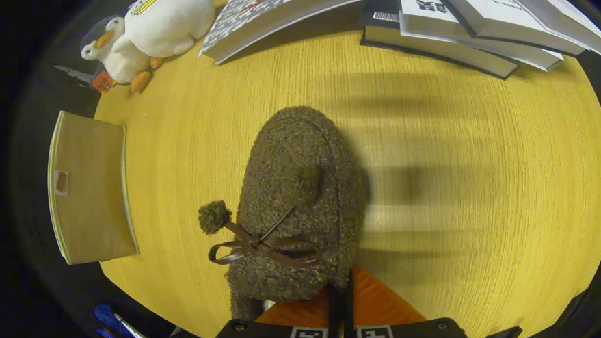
### Depth to the spot at pixel (227, 78), please.
0.244 m

### What distance separates the table seen at (478, 198) from the camera?
0.140 m

### Which is farther out, the spot at pixel (333, 17) or the spot at pixel (386, 282)?
The spot at pixel (333, 17)

### Camera-wise, the spot at pixel (511, 254) or the spot at pixel (169, 255), which is closer?
The spot at pixel (511, 254)

### Could you work out the distance between the table seen at (478, 198) and the spot at pixel (169, 255)?
0.386 m

### How far off is the spot at pixel (520, 266) from whoever took this picture?
0.112 m

### What's the camera depth reading for the spot at pixel (485, 230)?
0.135 m

